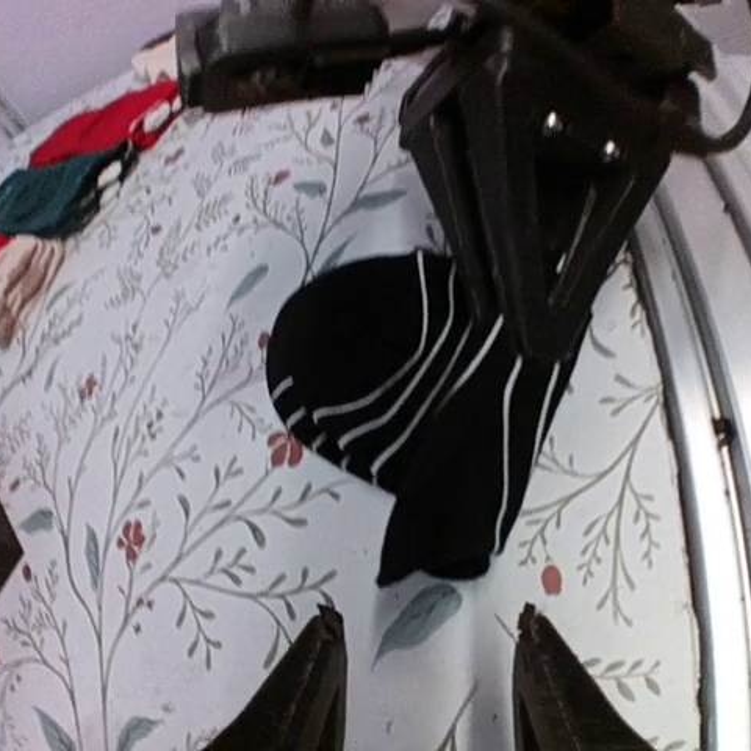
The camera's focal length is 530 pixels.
**Tell me how far into the scene the sock at (412, 398) sits, measured from the camera. (in metres) Roughly is fine. Leave out the unit.**
0.17

